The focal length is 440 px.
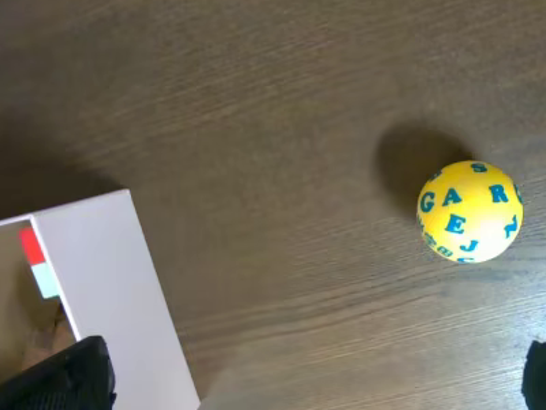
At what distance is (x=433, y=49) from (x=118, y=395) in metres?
0.305

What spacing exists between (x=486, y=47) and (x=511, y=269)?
6.37 inches

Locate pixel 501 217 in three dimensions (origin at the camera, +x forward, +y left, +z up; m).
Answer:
(0.246, -0.134, -0.008)

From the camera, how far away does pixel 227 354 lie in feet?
1.191

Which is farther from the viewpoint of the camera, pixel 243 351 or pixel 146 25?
pixel 243 351

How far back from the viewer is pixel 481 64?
0.292 meters

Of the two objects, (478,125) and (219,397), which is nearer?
(478,125)

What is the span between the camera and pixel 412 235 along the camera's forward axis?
1.049ft

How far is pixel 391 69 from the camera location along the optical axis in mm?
304

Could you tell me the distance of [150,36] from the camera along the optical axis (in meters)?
0.331

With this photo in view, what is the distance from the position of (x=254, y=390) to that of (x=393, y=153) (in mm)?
219

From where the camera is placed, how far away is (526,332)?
31.6 centimetres

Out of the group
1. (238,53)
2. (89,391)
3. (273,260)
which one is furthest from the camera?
(273,260)

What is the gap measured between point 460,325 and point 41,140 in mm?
352

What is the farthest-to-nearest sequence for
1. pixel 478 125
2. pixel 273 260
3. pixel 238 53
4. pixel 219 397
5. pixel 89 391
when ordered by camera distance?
pixel 219 397, pixel 273 260, pixel 238 53, pixel 478 125, pixel 89 391

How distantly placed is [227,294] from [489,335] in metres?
0.205

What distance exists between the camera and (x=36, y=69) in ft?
1.155

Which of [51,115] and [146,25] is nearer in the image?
[146,25]

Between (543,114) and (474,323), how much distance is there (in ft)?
0.530

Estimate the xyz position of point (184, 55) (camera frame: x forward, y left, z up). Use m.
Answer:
(0.329, 0.063, 0.109)

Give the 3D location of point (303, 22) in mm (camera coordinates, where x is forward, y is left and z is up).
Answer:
(310, -22, 129)

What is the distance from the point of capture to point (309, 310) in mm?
344

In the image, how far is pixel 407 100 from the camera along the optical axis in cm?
30.5
